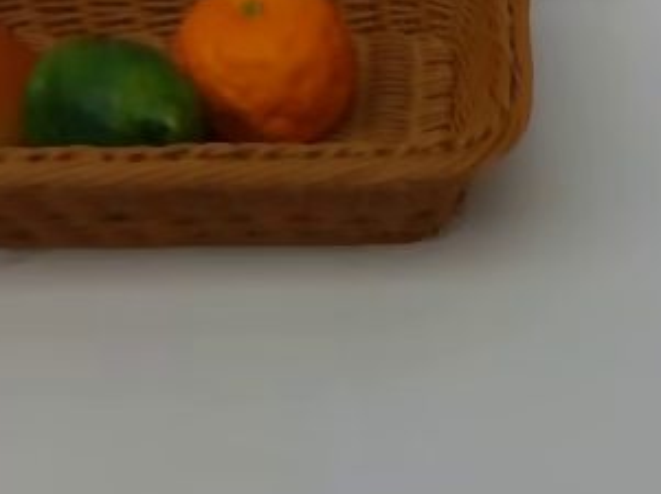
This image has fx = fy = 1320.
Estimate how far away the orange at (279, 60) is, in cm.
56.2
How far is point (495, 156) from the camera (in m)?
0.50
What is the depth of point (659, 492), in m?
0.46
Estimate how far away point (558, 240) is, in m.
0.56
